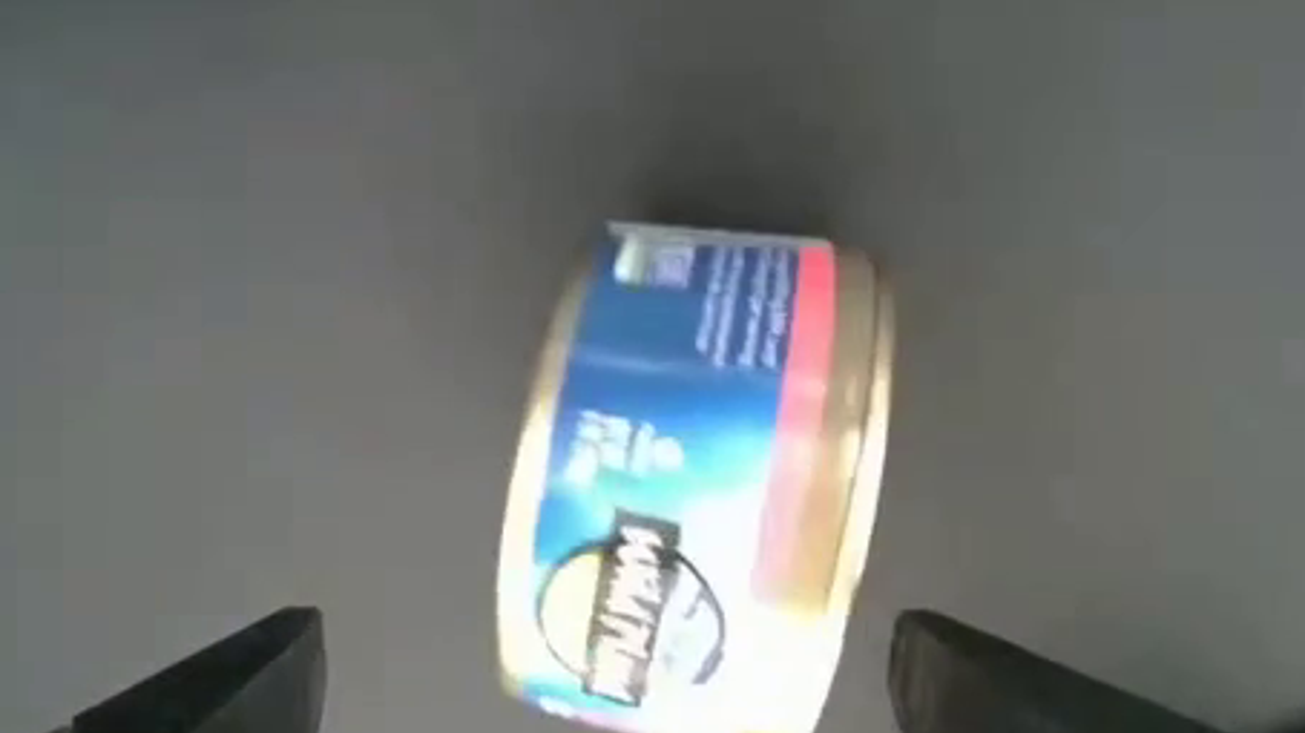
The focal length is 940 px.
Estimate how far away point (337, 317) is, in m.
0.195
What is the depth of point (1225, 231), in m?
0.157
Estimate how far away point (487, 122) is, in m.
0.172
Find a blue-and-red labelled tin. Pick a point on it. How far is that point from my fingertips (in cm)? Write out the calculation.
Where the fingertips would meet: pixel (617, 662), depth: about 11.0 cm
Blue-and-red labelled tin: pixel (705, 426), depth: about 11.7 cm
Forward = object depth - fingertip depth = 11.7 - 11.0 = 0.7 cm
Right of the fingertips: about 1.2 cm
Down from the fingertips: about -2.8 cm
Distance = sqrt(forward^2 + right^2 + down^2) = sqrt(0.7^2 + 1.2^2 + (-2.8)^2) = 3.1 cm
